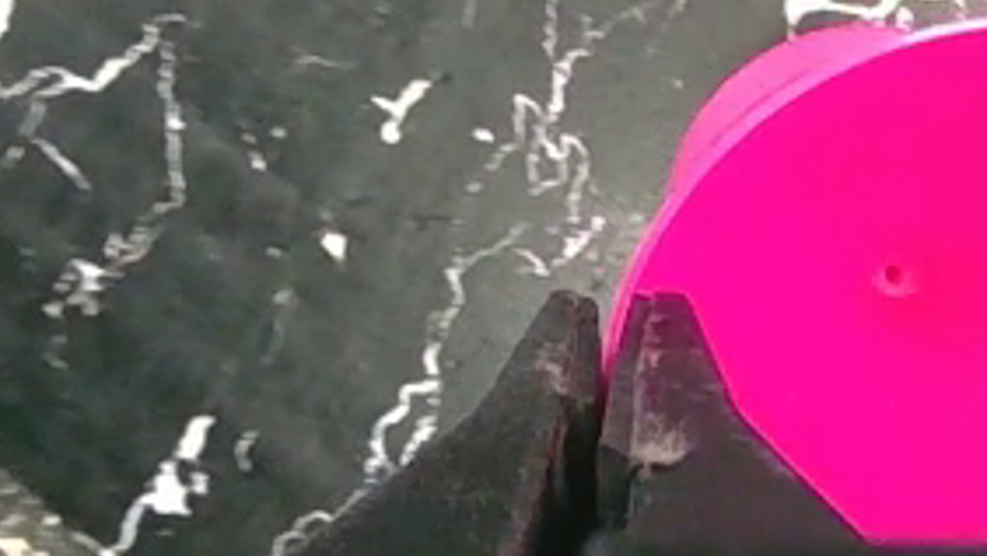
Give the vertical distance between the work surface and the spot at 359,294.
0 millimeters
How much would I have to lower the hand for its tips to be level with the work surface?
176 millimeters
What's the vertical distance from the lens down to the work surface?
319 millimeters
